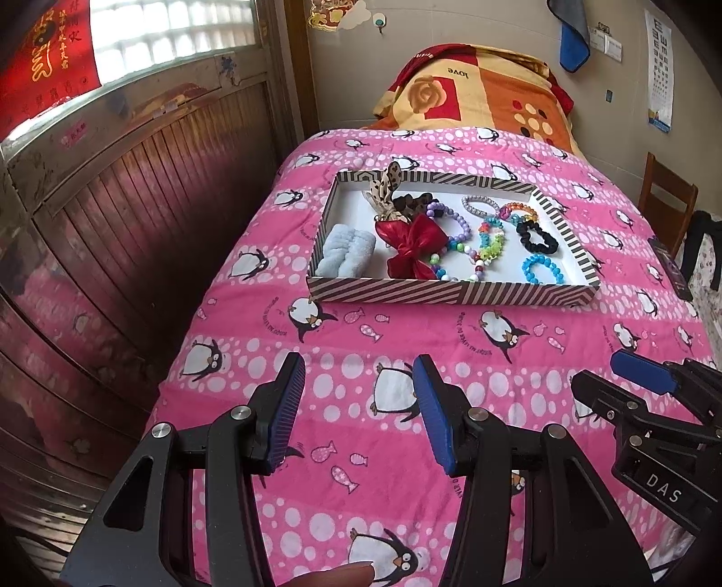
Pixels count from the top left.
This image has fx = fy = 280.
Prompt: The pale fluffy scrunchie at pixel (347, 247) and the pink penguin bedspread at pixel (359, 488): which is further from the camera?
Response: The pale fluffy scrunchie

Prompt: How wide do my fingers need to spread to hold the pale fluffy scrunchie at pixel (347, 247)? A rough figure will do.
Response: 5 centimeters

